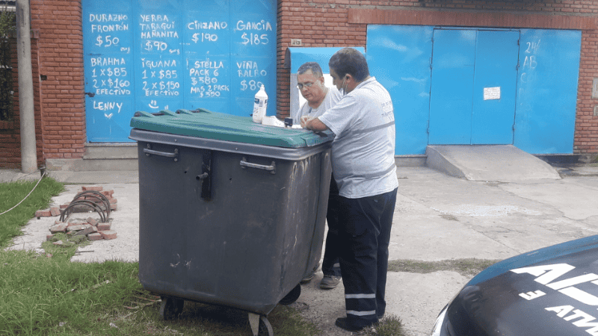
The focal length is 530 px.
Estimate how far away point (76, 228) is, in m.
5.105
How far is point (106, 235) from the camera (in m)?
5.059
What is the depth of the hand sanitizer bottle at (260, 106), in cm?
370.1
